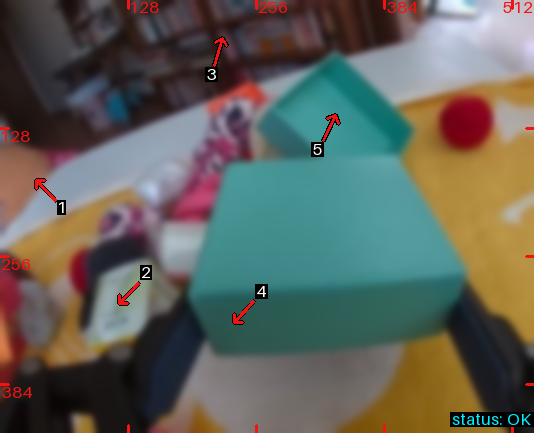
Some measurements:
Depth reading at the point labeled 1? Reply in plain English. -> About 120.1 centimetres.
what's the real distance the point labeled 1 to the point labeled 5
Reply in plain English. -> Just about 140.5 centimetres.
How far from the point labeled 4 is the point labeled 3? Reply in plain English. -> It's about 193.8 centimetres.
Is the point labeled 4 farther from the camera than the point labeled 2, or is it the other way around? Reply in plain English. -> I think the point labeled 2.
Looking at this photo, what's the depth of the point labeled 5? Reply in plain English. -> 24.3 centimetres or so.
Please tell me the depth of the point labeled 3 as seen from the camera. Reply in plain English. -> I'd say 172.7 centimetres.
